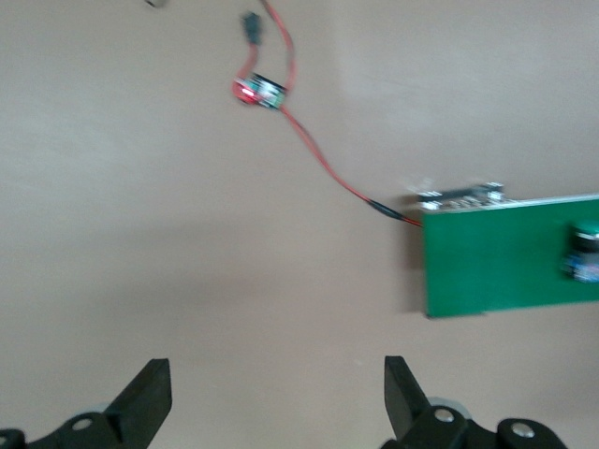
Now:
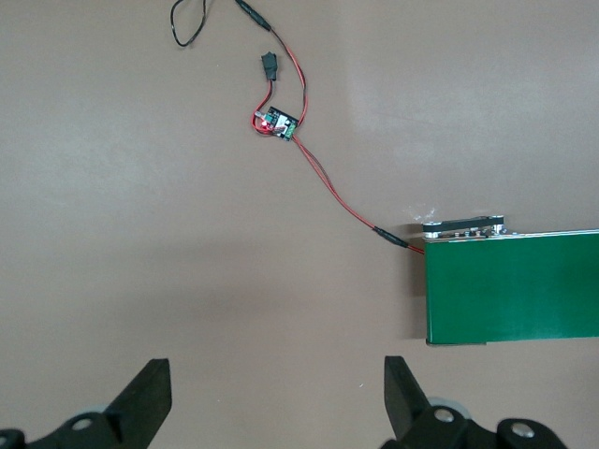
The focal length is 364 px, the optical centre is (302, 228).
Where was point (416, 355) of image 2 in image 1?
[414, 329]
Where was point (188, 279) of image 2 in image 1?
[174, 262]
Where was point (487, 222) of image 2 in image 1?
[484, 190]
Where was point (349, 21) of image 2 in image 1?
out of view
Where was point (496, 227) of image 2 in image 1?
[494, 196]
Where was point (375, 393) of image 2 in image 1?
[373, 369]
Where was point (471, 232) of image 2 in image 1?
[468, 202]
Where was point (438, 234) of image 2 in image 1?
[434, 205]
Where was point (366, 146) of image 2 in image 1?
[358, 114]
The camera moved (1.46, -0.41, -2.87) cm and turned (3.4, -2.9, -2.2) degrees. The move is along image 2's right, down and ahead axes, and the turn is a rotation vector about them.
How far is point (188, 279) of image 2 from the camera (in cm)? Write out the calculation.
Match in image 1: (174, 262)
Lens distortion: small
With the camera's turn undone = (174, 262) rotated by (-3.4, 2.9, 2.2) degrees = (192, 279)
Shift in x = 192 - 188 = 4 px, too small to triangulate
Depth ≈ 60.4 cm
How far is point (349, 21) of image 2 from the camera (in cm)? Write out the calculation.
Match in image 1: out of view, so can't triangulate
Depth ≈ 53.1 cm
